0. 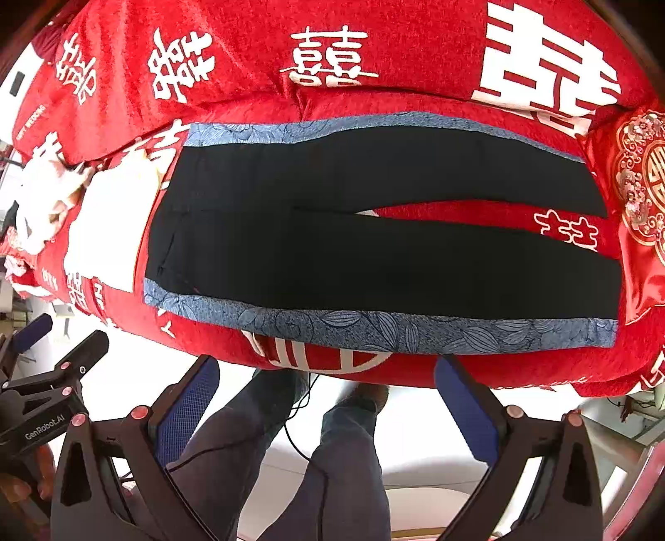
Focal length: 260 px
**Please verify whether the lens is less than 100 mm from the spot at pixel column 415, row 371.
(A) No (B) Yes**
A

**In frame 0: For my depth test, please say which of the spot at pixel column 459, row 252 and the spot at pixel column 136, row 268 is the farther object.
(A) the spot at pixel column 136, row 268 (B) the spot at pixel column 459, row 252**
A

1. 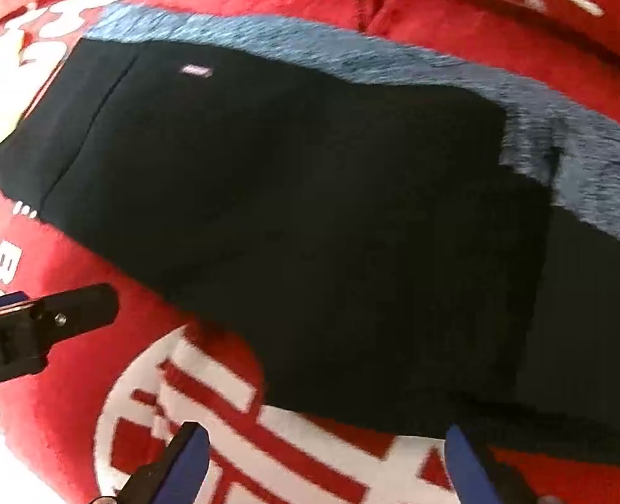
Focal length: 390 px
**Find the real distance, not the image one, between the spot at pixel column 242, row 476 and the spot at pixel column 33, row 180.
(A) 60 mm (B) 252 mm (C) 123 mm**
B

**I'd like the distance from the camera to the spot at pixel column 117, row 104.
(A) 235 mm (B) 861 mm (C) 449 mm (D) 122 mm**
A

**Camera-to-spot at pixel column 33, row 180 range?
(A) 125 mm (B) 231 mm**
B

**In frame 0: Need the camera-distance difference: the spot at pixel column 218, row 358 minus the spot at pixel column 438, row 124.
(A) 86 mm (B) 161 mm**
A

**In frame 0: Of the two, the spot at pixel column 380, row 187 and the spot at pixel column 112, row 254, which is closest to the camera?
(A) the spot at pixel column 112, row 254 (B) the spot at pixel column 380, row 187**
B

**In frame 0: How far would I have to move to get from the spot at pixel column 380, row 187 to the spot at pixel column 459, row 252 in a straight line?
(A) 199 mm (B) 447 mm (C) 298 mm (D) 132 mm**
D

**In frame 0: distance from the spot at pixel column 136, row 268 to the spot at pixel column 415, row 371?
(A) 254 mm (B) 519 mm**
B

